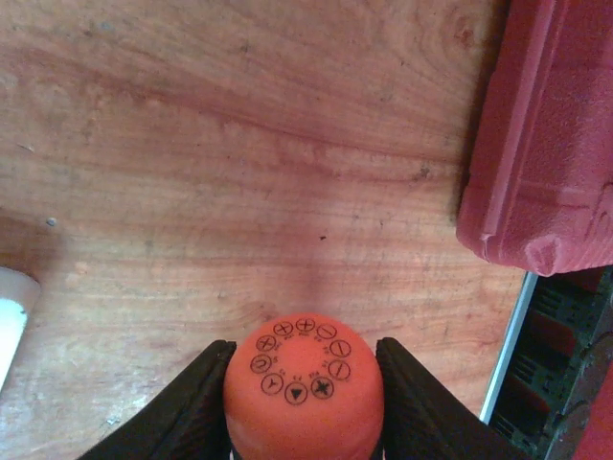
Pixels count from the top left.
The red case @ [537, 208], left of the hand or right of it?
right
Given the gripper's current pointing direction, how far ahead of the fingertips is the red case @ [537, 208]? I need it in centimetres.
4.2
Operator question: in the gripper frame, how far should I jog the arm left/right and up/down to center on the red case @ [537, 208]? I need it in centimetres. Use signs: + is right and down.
7.5, -2.4
